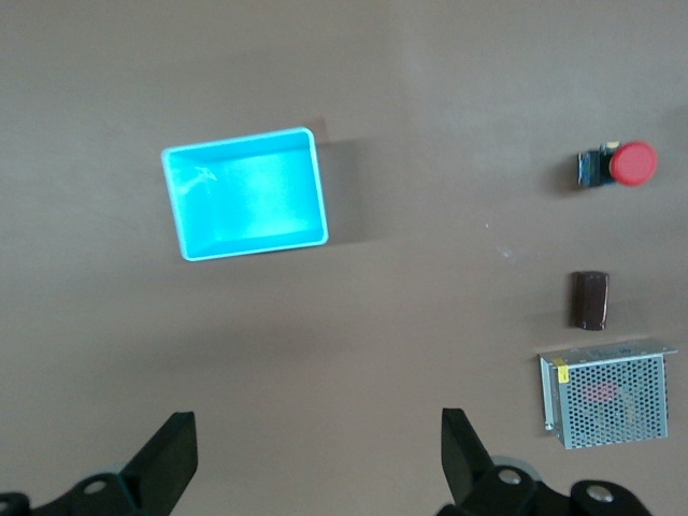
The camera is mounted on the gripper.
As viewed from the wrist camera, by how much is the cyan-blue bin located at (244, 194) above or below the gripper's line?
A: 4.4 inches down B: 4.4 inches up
B: 4.4 inches up
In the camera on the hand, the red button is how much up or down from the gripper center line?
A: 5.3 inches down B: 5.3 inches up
B: 5.3 inches up
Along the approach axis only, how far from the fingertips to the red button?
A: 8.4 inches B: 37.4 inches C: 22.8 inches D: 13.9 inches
A: 8.4 inches
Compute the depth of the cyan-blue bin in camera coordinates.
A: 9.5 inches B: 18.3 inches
B: 18.3 inches
